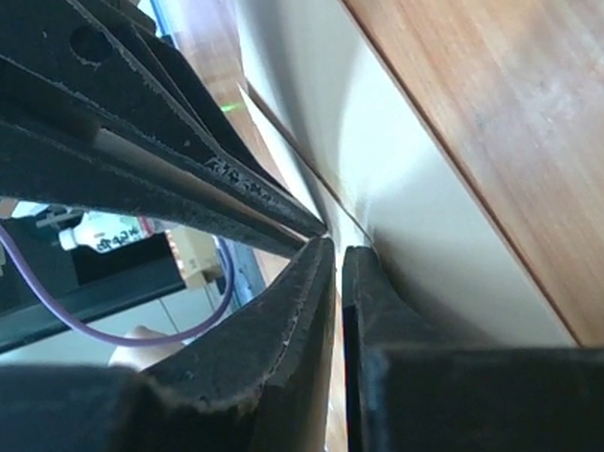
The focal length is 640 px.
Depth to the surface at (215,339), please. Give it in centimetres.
9.3

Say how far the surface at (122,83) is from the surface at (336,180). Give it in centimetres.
5.5

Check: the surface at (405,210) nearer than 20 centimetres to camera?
yes

